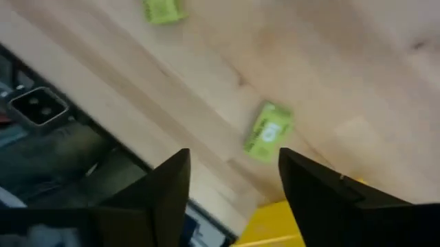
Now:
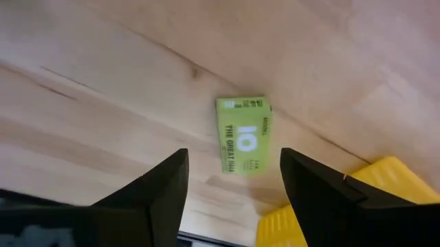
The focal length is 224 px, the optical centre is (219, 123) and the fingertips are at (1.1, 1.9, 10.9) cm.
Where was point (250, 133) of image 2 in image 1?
[274, 130]
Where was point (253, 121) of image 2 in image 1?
[280, 123]
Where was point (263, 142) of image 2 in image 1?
[278, 139]
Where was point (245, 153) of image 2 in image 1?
[263, 141]
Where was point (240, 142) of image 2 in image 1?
[265, 133]
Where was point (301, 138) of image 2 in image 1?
[299, 145]
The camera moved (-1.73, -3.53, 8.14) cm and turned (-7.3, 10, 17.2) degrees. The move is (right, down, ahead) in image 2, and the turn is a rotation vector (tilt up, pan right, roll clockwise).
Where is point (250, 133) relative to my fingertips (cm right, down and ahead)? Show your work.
Same point in image 1: (274, 130)
Lens distortion: small
With the camera's turn undone = (274, 130) rotated by (7.3, -10, -17.2) degrees = (230, 91)
Parallax in y = 91 - 133 = -42 px
Pixels from centre = 91 - 123 = -32 px
Depth = (focal length × move down - pixels from centre × move ahead) / parallax = (224 × (-3.53) - (-32) × 8.14) / (-42) = (-790.72 - (-260.48)) / (-42) = -530.24 / (-42) = 12.6 cm
Right of the camera = (x - centre x) × depth / focal length = (250 - 219) × 12.6 / 224 = 1.7 cm
Down from the camera = (y - centre y) × depth / focal length = (133 - 123) × 12.6 / 224 = 0.6 cm
Offset = (right, down, depth) - fingertips = (1.7, 0.6, 12.6) - (1.1, 1.9, 10.9) = (0.6, -1.3, 1.7) cm
Would the fingertips close on that exact spot? no
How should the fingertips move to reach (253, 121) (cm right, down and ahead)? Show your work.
Same point in image 1: (280, 123)
Lens distortion: small
With the camera's turn undone = (280, 123) rotated by (7.3, -10, -17.2) degrees = (234, 83)
Parallax in y = 83 - 121 = -38 px
Pixels from centre = 83 - 123 = -40 px
Depth = (focal length × move down - pixels from centre × move ahead) / parallax = (224 × (-3.53) - (-40) × 8.14) / (-38) = (-790.72 - (-325.6)) / (-38) = -465.12 / (-38) = 12.2 cm
Right of the camera = (x - centre x) × depth / focal length = (253 - 219) × 12.2 / 224 = 1.9 cm
Down from the camera = (y - centre y) × depth / focal length = (121 - 123) × 12.2 / 224 = -0.1 cm
Offset = (right, down, depth) - fingertips = (1.9, -0.1, 12.2) - (1.1, 1.9, 10.9) = (0.8, -2.0, 1.3) cm
Would the fingertips close on that exact spot? no
